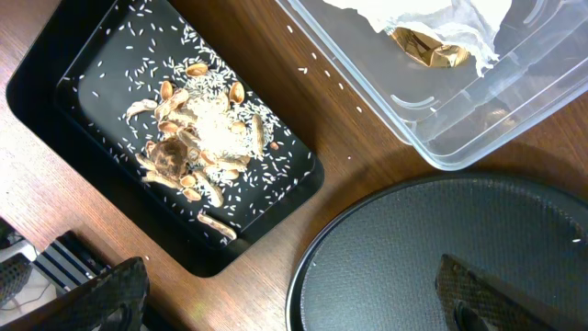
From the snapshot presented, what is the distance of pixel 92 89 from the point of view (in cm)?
31.1

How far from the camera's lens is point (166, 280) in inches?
14.75

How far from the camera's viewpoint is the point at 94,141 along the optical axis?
0.33 meters

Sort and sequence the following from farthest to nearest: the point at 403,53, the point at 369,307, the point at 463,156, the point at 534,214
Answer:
the point at 369,307 → the point at 534,214 → the point at 403,53 → the point at 463,156

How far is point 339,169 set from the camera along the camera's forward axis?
0.31 meters

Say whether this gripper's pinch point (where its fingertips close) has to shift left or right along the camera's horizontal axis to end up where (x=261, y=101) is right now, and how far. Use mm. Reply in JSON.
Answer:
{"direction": "left", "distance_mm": 33}

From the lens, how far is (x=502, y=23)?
0.26 m

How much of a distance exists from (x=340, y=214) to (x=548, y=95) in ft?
0.66

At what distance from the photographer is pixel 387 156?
0.992ft

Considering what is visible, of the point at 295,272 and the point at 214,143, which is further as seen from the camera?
the point at 295,272

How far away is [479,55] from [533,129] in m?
0.11

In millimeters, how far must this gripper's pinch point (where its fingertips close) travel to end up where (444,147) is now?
165

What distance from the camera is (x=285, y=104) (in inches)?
11.71

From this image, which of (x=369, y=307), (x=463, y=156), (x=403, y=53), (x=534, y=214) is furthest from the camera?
(x=369, y=307)

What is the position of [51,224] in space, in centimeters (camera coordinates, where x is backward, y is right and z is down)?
(-36.7, -30.3, 7.3)

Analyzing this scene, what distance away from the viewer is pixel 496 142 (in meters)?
0.19

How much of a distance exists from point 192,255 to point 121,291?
26.9 centimetres

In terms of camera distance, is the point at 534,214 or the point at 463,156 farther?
the point at 534,214

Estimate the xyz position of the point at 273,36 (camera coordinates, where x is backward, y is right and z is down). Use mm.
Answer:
(-280, -21, -122)

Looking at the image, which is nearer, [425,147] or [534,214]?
[425,147]

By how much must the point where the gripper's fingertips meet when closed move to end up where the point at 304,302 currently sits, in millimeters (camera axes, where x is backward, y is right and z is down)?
(-266, 12, 132)

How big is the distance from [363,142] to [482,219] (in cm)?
14.9

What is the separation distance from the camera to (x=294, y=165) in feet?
1.03

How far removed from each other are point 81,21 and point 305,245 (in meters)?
0.32

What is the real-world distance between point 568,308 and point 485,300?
378 mm

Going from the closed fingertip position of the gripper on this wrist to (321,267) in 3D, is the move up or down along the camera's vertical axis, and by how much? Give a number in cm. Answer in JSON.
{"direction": "down", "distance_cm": 8.3}

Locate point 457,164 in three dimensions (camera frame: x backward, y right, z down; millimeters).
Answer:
(-194, 106, -1)
